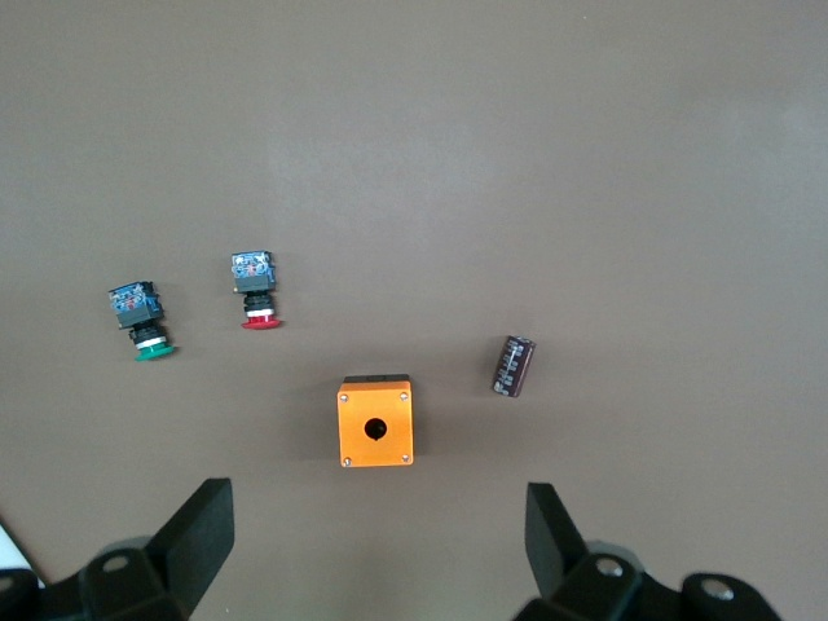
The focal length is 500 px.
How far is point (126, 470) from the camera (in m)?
0.56
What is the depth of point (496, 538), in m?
0.58
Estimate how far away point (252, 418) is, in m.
0.55
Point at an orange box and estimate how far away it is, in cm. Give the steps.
Position in the image: (375, 401)
Edges: (373, 375), (377, 466)
Apparent span = sqrt((377 - 373)^2 + (466 - 375)^2) = 91 px
Physical span ≈ 9.1 cm
Depth = focal length * physical span / apparent span = 500 * 9.1 / 91 = 50.0 cm
